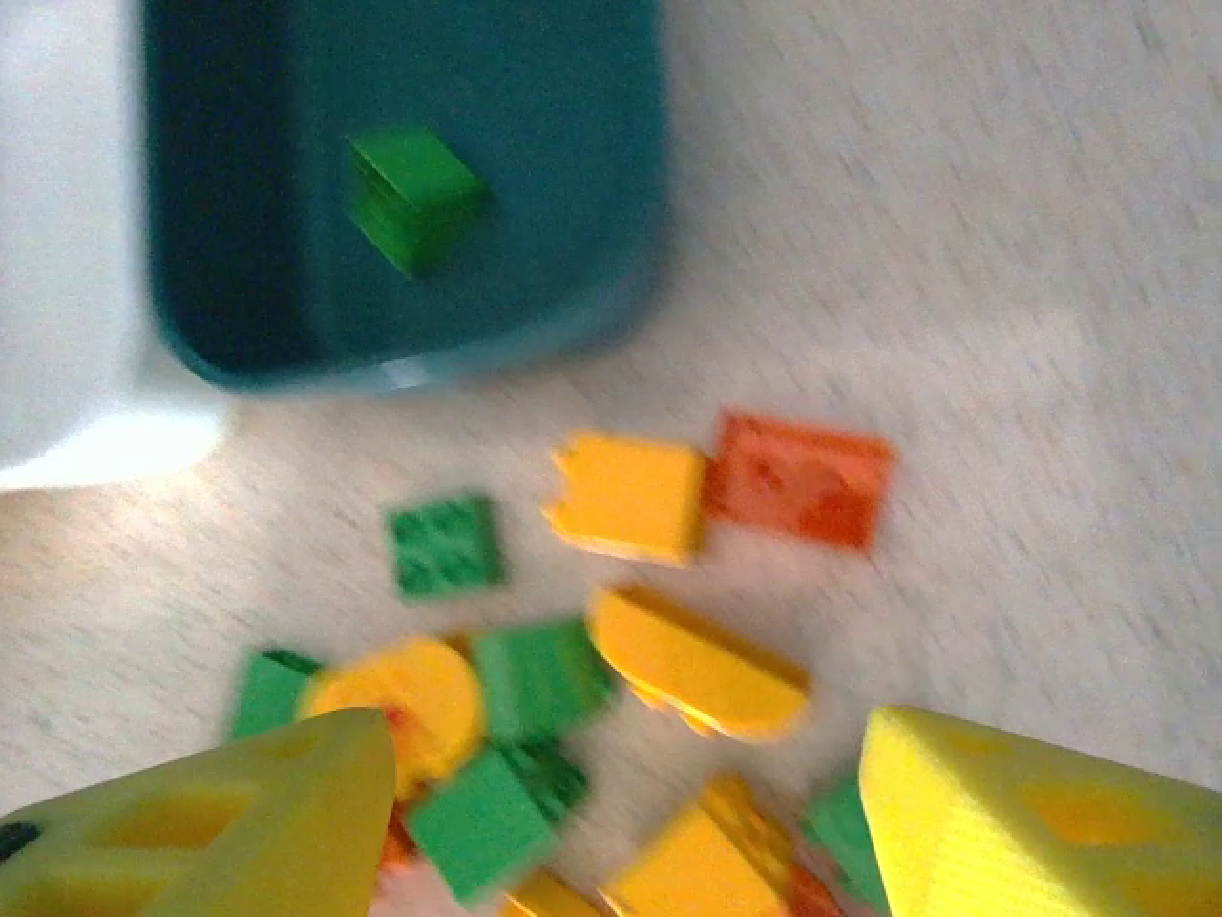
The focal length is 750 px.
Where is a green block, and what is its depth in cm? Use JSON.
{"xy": [417, 195], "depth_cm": 24.0}
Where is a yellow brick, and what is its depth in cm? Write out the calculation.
Pixel: (631, 505)
Endpoints: (565, 488), (699, 507)
Apparent size = √((699 - 565)² + (507 - 488)²) = 135 px
Actual size ≈ 3.9 cm
Distance from the camera = focal length · actual size / apparent size = 750 · 3.9 / 135 = 21.7 cm
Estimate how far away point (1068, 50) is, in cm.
21.8
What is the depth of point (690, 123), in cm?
24.9
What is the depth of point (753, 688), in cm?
19.7
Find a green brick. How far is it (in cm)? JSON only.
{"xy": [277, 677], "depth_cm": 25.8}
